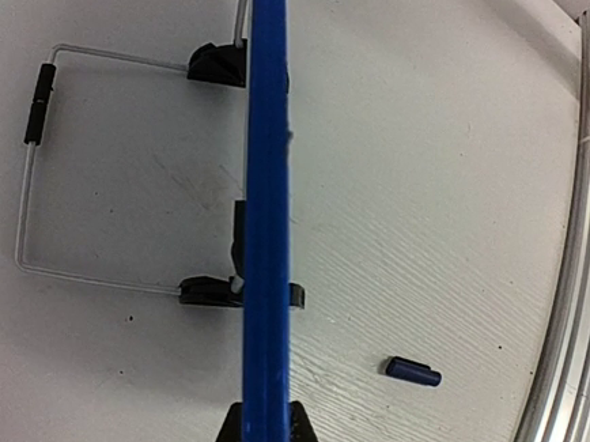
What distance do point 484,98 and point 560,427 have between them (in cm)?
31.7

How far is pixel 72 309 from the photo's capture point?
241 millimetres

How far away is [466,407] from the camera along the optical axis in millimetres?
313

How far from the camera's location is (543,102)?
467 mm

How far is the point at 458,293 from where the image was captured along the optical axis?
1.115 feet

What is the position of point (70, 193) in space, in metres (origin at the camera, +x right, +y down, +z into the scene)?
(-0.137, -0.015, 0.259)

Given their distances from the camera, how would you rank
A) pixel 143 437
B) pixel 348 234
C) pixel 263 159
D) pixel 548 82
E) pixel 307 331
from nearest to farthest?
pixel 263 159 → pixel 143 437 → pixel 307 331 → pixel 348 234 → pixel 548 82

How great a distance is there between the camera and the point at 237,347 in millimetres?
270

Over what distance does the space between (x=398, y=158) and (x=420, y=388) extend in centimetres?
17.5

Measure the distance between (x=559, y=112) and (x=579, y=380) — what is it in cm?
30.2

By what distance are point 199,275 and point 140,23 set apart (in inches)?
7.58

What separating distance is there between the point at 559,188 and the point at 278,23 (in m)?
0.453

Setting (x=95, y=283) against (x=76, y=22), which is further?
(x=76, y=22)

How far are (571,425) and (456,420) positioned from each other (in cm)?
13.2

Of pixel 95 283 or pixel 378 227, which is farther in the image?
pixel 378 227

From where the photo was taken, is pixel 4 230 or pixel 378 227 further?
pixel 378 227

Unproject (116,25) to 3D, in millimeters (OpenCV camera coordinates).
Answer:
(-133, -144, 304)

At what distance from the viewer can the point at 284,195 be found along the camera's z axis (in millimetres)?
64

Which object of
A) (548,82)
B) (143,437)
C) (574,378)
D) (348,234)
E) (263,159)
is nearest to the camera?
(263,159)

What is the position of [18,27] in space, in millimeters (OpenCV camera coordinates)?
(-201, -138, 274)

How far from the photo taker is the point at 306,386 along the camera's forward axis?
277 mm

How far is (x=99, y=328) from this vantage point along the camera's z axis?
24.4 cm

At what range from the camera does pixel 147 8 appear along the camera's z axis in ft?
1.042
